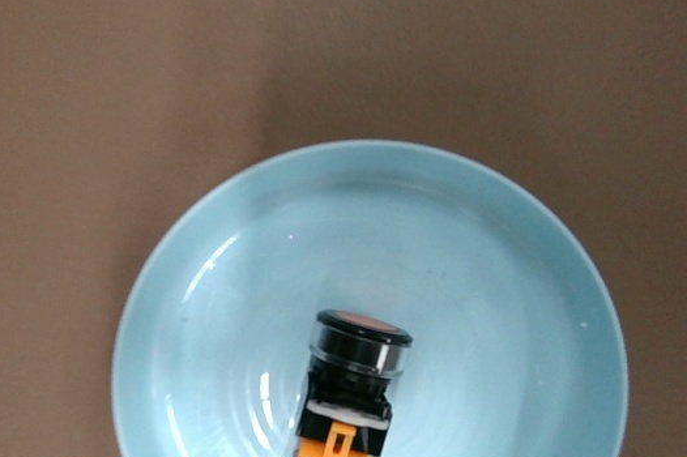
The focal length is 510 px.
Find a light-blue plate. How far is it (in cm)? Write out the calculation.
Pixel: (404, 234)
Edges: (117, 430), (615, 314)
Apparent span = sqrt((615 - 117)**2 + (430 - 314)**2) = 511 px
Actual span ~ 18.1 cm
Depth = focal length * actual span / apparent span = 510 * 18.1 / 511 = 18.1 cm
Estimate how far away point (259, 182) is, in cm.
18.0
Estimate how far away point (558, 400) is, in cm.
18.6
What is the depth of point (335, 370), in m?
0.17
